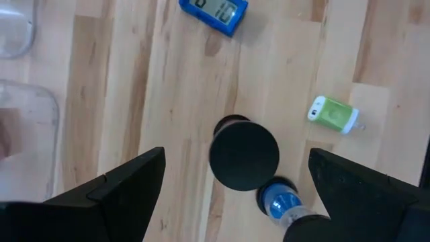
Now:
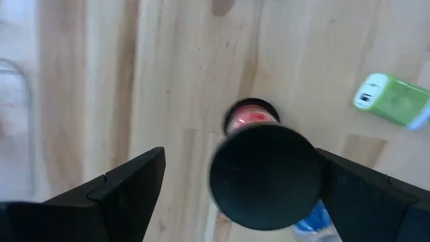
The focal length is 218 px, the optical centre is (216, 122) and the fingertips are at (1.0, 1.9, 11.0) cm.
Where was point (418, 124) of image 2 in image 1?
[347, 128]
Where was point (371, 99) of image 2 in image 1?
[317, 112]
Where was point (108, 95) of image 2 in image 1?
[123, 114]
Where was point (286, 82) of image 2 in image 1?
[259, 103]
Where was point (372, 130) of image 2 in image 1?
[322, 136]
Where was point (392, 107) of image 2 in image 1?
[330, 117]
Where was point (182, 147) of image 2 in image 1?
[181, 154]
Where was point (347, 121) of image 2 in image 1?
[304, 131]
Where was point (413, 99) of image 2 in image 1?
[342, 111]
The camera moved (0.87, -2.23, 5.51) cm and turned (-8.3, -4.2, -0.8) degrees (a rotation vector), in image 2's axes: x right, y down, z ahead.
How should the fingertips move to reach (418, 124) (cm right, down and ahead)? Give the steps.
Match in image 1: (347, 128)
Lens distortion: small
Without the rotation = (347, 128) rotated by (8.3, 4.2, 0.8) degrees = (371, 98)
Parallax in x = 371 − 418 = -47 px
Pixels from centre = 371 − 216 = 155 px
Depth = (focal length × move right − pixels from centre × move ahead) ÷ parallax = (218 × 0.87 − 155 × 5.51) ÷ (-47) = (189.66 − 854.05) ÷ (-47) = -664.39 ÷ (-47) = 14.1 cm
Right of the camera = (x − centre x) × depth ÷ focal length = (418 − 216) × 14.1 ÷ 218 = 13.1 cm
Down from the camera = (y − centre y) × depth ÷ focal length = (124 − 122) × 14.1 ÷ 218 = 0.1 cm
Offset = (right, down, depth) − fingertips = (13.1, 0.1, 14.1) − (1.0, 1.9, 11.0) = (12.1, -1.8, 3.1) cm
Would the fingertips close on that exact spot? no
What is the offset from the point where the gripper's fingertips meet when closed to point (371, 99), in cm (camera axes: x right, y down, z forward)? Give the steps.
Match in image 1: (317, 112)
Lens distortion: small
Without the rotation = (317, 112) rotated by (8.3, 4.2, 0.8) degrees = (339, 81)
Parallax in x = 339 − 371 = -32 px
Pixels from centre = 339 − 216 = 123 px
Depth = (focal length × move right − pixels from centre × move ahead) ÷ parallax = (218 × 0.87 − 123 × 5.51) ÷ (-32) = (189.66 − 677.73) ÷ (-32) = -488.07 ÷ (-32) = 15.3 cm
Right of the camera ≈ 11.1 cm
Down from the camera ≈ -1.7 cm
Offset = (right, down, depth) − fingertips = (11.1, -1.7, 15.3) − (1.0, 1.9, 11.0) = (10.1, -3.6, 4.3) cm
Would the fingertips close on that exact spot? no
